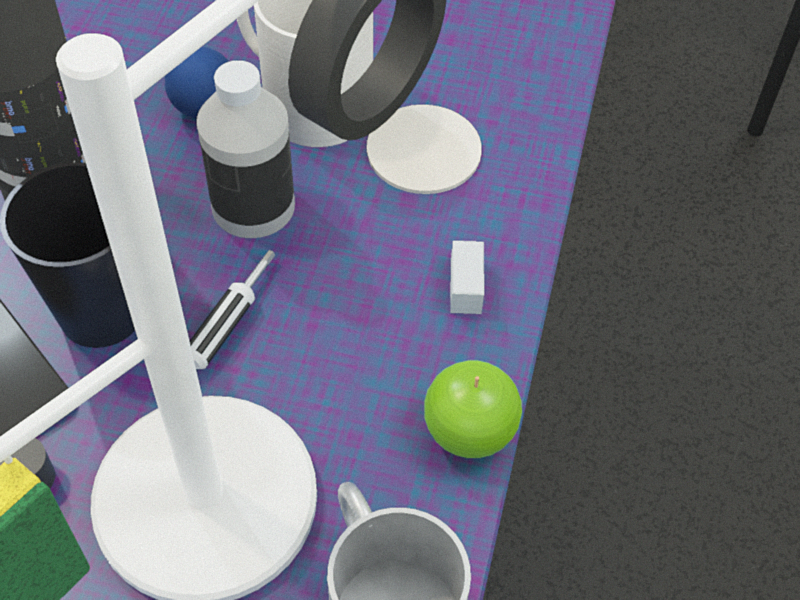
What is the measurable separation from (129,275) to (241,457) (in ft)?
0.838

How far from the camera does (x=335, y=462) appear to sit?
0.794 metres

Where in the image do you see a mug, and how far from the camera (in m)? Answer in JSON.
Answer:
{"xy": [395, 555], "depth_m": 0.745}

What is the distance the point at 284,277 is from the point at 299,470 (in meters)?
0.166

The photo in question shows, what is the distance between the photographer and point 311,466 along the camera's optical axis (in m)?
0.779

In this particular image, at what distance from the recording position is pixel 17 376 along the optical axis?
2.682 ft

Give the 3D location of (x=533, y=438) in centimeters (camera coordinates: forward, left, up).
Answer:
(177.9, -19.9, -20.6)

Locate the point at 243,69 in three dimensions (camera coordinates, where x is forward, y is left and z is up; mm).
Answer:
(809, 106, 156)

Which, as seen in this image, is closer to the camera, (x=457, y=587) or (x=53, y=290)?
(x=457, y=587)

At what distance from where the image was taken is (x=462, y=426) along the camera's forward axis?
756 mm

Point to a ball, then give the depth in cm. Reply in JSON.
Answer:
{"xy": [193, 80], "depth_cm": 92.3}

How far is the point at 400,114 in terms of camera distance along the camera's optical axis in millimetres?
969

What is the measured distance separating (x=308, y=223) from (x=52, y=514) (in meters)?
0.387

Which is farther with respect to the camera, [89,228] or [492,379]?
[89,228]

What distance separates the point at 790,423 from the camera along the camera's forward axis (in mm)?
1802

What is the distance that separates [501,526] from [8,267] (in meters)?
0.987

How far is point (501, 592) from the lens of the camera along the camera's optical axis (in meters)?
1.642

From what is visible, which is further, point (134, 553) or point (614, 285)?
point (614, 285)

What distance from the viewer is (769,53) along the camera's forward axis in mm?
2254
